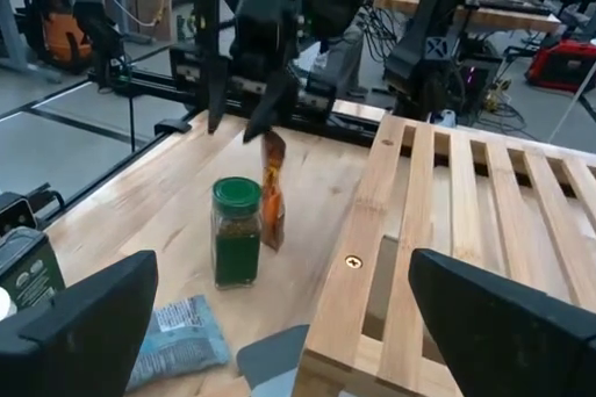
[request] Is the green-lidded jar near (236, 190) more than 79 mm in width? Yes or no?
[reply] No
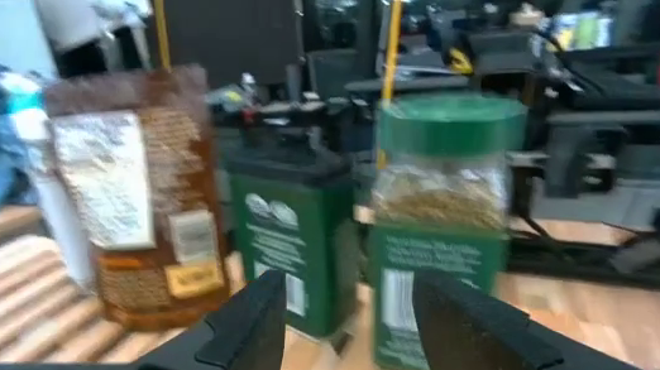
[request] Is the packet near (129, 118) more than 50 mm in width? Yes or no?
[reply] Yes
